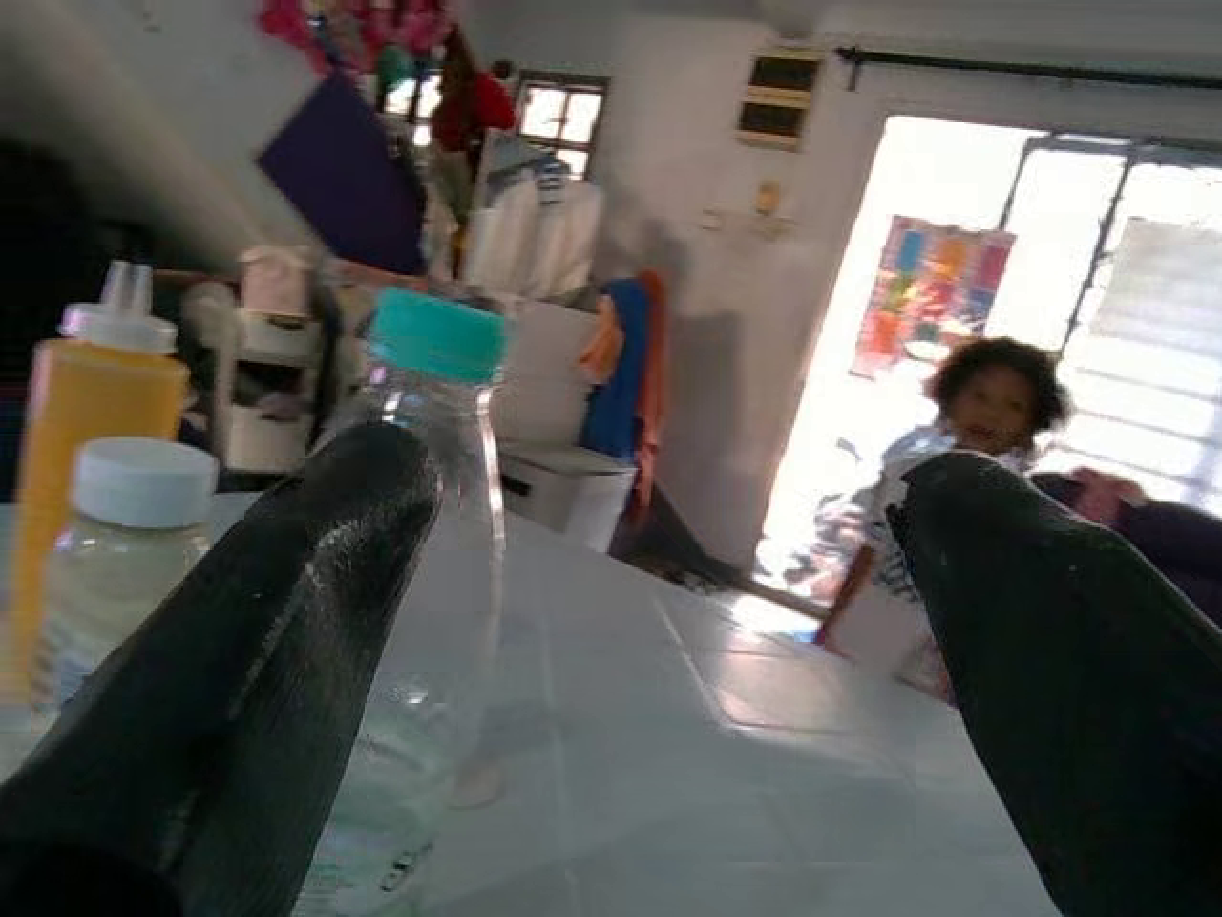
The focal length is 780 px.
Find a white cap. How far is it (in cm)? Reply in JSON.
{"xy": [134, 482], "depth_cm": 23.6}
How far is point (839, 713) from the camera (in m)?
0.535
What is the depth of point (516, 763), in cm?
37.9
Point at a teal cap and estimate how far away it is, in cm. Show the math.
Pixel: (422, 333)
Edges: (373, 322), (503, 353)
Span in the image = sqrt((503 - 373)^2 + (353 - 322)^2) = 134 px
Real span ≈ 2.8 cm
Distance = focal length * real span / span in the image = 780 * 2.8 / 134 = 16.3 cm
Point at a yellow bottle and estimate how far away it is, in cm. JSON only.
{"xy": [107, 381], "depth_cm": 31.6}
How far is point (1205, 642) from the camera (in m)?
0.060
